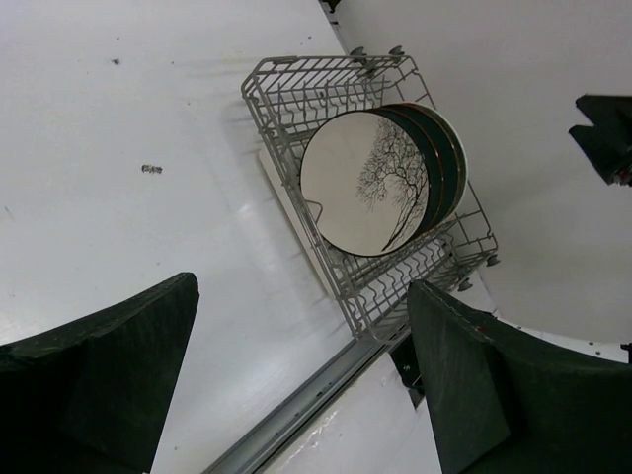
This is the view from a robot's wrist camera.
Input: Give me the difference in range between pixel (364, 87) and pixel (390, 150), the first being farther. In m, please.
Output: 0.280
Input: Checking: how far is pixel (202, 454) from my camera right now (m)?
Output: 0.483
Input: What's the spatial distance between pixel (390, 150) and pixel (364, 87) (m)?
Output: 0.343
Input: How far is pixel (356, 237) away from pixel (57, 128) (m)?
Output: 0.425
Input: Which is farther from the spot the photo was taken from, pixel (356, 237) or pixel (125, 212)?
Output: pixel (356, 237)
